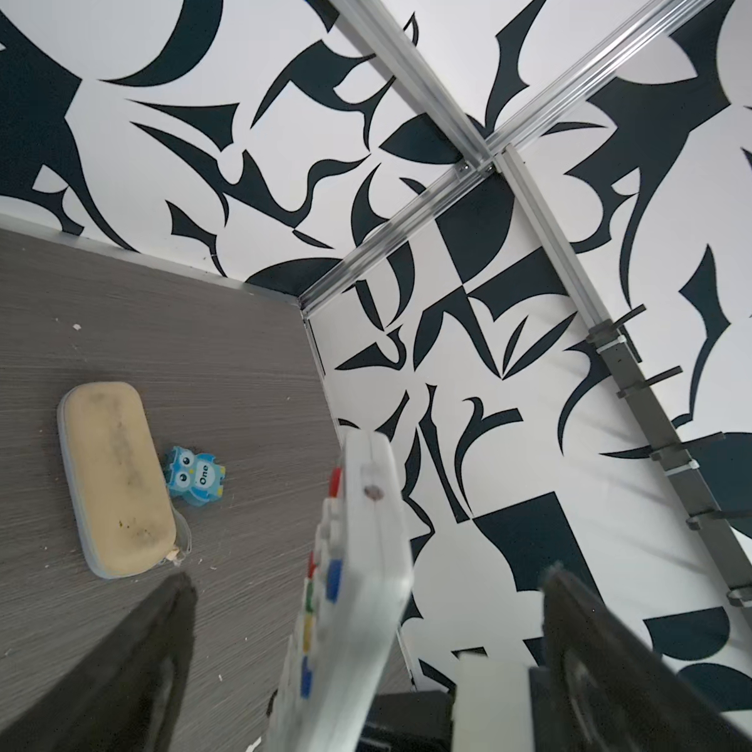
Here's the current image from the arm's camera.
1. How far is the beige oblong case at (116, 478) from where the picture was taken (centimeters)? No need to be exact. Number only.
40
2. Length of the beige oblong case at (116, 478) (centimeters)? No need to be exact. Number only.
18
